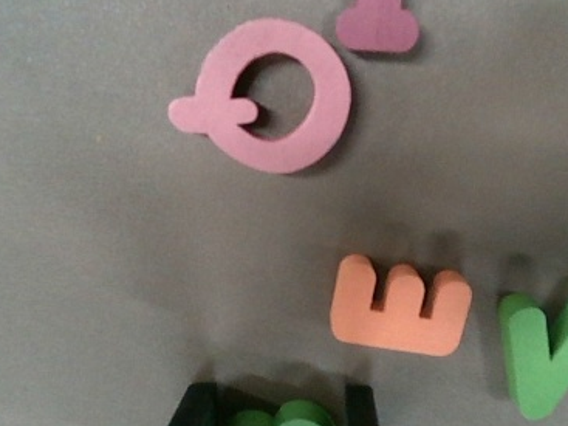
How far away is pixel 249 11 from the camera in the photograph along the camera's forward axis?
13.0cm

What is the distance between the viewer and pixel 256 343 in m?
0.153

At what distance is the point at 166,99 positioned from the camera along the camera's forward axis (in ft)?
0.447

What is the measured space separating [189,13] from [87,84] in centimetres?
2.8

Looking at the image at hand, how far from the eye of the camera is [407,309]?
14.1cm

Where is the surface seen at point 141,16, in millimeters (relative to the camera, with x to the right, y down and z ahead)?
(-31, -43, 131)

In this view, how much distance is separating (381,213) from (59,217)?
0.250ft

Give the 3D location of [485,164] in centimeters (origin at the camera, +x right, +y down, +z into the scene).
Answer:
(4.7, -1.1, 13.8)

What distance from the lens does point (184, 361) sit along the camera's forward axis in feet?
0.507

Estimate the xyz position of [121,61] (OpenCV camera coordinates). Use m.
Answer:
(-0.036, -0.033, 0.134)

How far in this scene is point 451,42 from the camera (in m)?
0.131

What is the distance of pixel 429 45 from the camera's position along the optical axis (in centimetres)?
13.1

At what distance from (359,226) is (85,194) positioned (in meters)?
0.065

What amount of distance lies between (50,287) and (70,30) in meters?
0.061

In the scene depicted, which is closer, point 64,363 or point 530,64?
point 530,64

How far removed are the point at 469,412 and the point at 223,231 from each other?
0.267ft

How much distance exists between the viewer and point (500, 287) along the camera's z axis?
14.7cm

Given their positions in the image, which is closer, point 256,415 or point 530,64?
point 530,64

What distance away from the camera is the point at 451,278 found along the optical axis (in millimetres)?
141

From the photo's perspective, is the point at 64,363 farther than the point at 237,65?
Yes

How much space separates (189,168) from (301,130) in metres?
0.029
